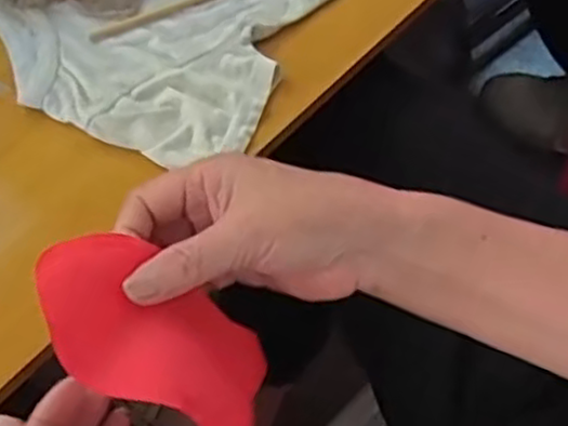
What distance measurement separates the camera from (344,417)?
548 millimetres

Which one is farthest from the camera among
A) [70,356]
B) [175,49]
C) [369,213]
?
[175,49]

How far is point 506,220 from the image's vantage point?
0.370 metres

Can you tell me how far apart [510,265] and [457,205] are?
0.120ft

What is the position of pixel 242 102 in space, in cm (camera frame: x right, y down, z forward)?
(-2.5, -6.8, 48.3)

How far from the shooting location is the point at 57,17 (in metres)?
0.514

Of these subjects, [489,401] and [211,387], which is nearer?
[211,387]

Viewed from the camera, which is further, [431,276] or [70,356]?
[431,276]

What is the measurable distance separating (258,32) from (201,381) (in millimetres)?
252

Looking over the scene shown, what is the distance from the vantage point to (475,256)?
0.360 m

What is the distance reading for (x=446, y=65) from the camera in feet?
3.666

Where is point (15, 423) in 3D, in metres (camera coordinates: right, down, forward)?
(-0.113, 0.089, 0.333)

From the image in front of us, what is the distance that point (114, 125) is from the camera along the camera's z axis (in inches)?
18.34

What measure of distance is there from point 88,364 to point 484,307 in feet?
0.598

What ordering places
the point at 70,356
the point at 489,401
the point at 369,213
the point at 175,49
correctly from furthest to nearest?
1. the point at 175,49
2. the point at 489,401
3. the point at 369,213
4. the point at 70,356

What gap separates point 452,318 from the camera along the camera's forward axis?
381mm

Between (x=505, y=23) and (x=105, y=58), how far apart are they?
0.837m

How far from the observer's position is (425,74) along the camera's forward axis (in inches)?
42.87

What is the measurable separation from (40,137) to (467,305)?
0.878ft

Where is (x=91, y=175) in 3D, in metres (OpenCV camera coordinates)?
(-0.112, -0.022, 0.462)

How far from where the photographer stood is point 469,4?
46.24 inches

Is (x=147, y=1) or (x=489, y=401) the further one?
(x=147, y=1)

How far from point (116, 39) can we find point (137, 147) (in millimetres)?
86
